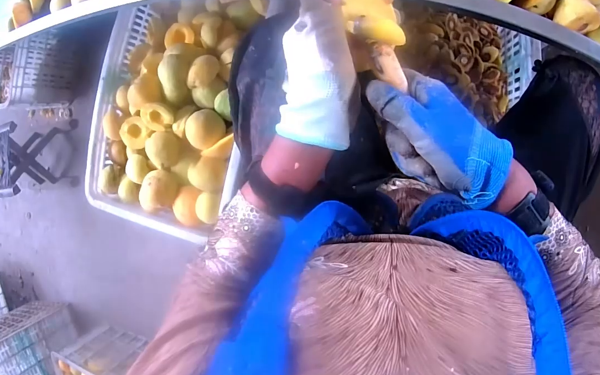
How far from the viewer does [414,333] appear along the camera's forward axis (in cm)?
18.2

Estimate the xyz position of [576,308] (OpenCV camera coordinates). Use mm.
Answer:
(262, 100, 225)

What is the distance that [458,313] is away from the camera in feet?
0.62

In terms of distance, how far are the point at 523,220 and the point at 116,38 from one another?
74.0 centimetres

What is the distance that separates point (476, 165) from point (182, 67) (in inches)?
19.20

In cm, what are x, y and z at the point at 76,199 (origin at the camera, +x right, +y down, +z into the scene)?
(-75.7, 1.1, 98.0)

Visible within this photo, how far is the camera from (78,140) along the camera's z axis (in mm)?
941

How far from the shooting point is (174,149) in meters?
0.59

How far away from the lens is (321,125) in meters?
0.26

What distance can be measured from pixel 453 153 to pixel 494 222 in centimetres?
6.1

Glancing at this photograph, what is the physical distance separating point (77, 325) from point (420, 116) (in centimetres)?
143.5

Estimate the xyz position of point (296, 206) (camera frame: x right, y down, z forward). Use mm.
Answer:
(-3, 16, 291)

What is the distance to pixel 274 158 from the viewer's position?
282mm

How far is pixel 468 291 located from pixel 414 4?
0.59m

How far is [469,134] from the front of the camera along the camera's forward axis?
9.37 inches

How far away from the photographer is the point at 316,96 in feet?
0.82

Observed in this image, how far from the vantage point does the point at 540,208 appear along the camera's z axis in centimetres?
23.6
